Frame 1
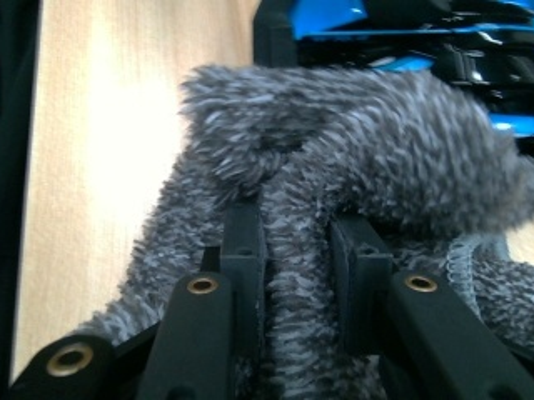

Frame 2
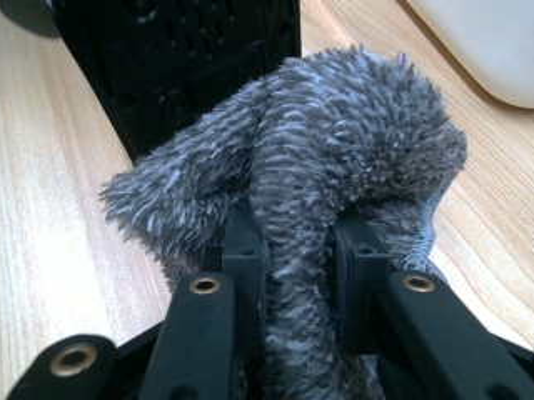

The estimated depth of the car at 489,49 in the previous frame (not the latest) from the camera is 121mm.
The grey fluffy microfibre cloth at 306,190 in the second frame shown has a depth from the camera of 83mm.
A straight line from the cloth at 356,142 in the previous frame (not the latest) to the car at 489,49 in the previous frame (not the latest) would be 73mm long.
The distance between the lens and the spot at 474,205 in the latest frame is 183mm.
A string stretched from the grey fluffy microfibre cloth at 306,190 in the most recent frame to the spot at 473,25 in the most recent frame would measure 193mm.
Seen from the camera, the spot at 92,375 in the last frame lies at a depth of 52mm.
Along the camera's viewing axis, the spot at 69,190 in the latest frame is 172mm out.
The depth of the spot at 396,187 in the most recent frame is 97mm.
